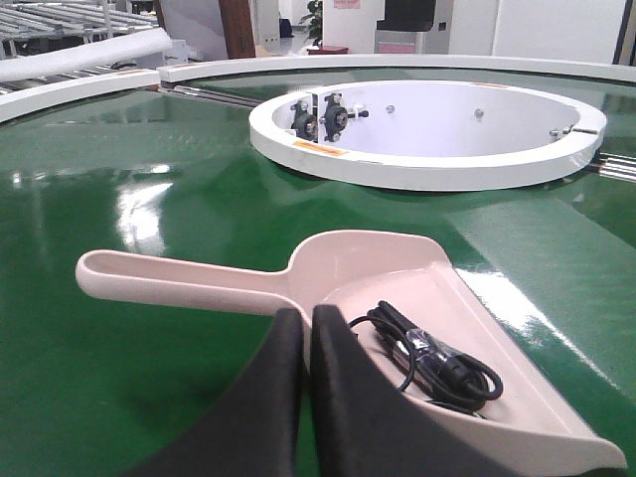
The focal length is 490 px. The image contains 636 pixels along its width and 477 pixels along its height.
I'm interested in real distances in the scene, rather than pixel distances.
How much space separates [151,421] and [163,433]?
1.3 centimetres

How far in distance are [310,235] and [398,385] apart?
0.226m

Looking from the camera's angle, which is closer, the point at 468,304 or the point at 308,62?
the point at 468,304

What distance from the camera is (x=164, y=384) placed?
0.324 metres

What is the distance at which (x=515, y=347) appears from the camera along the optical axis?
13.69 inches

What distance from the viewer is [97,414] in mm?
301

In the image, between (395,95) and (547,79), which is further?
(547,79)

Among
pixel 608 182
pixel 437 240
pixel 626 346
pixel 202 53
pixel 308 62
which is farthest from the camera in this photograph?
pixel 202 53

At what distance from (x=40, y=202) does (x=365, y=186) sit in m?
0.402

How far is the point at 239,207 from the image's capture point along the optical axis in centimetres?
58.5

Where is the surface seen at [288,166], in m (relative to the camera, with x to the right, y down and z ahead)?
(-0.019, -0.072, 0.689)

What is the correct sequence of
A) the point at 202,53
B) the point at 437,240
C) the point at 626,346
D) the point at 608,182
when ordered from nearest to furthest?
the point at 626,346 < the point at 437,240 < the point at 608,182 < the point at 202,53

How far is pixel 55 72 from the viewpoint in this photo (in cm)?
155.0

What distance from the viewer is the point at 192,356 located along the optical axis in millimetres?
347

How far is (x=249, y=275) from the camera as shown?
0.307 m

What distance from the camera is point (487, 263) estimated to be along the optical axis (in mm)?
458

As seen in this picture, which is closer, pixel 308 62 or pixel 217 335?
pixel 217 335

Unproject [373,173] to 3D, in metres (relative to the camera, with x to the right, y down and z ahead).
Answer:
(0.090, -0.056, 0.616)

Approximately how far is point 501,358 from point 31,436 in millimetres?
299

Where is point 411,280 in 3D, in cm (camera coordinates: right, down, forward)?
(9.5, 5.5, 42.4)

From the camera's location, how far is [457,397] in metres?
0.288

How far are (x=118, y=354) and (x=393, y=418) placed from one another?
31.6cm

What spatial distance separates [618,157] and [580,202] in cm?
22.6
